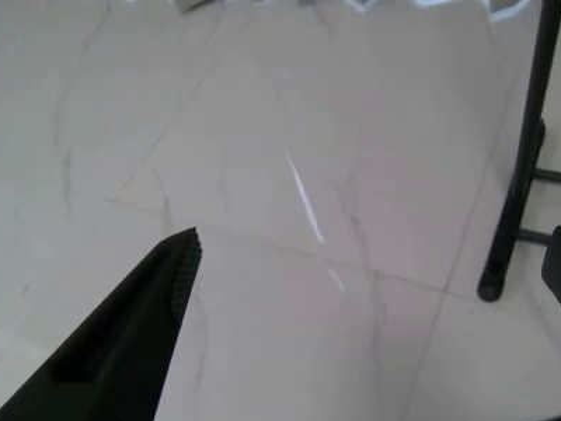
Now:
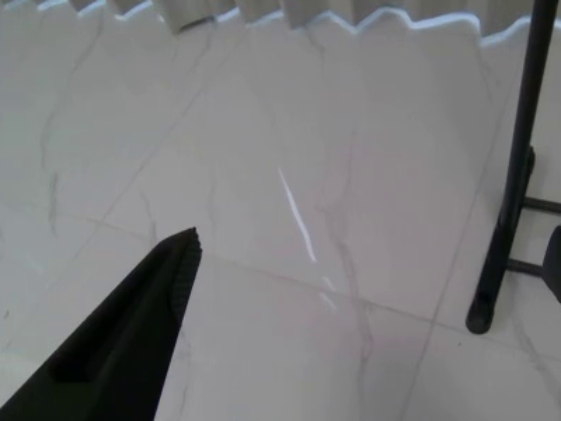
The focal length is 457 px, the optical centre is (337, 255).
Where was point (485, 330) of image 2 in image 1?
[497, 298]
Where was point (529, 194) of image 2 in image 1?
[540, 165]
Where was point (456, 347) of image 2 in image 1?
[467, 316]
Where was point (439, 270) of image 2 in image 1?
[450, 241]
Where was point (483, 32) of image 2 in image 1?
[492, 8]
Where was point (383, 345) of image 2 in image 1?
[395, 315]
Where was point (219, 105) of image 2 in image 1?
[228, 84]
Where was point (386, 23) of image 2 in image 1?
[394, 0]
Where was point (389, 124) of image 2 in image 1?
[398, 100]
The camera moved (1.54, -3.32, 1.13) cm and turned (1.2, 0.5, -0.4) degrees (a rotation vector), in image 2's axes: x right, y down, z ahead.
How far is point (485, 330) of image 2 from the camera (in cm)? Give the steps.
Match in image 1: (497, 298)
Lens distortion: small
With the camera's turn undone = (497, 298) rotated by (-1.2, -0.5, 0.4) degrees = (493, 309)
Disparity in y = 309 - 330 = -21 px
Pixels from centre = 309 - 255 = 54 px
Depth = (focal length · move down - pixels from centre · move ahead) / disparity = (457 · (-3.32) - 54 · 1.13) / (-21) = (-1517.24 - 61.02) / (-21) = -1578.26 / (-21) = 75.2 cm
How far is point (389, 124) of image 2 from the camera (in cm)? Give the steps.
Match in image 1: (398, 100)
Lens distortion: small
With the camera's turn undone = (398, 100) rotated by (-1.2, -0.5, 0.4) degrees = (395, 111)
Disparity in y = 111 - 124 = -13 px
Pixels from centre = 111 - 255 = -144 px
Depth = (focal length · move down - pixels from centre · move ahead) / disparity = (457 · (-3.32) - (-144) · 1.13) / (-13) = (-1517.24 - (-162.72)) / (-13) = -1354.52 / (-13) = 104.2 cm
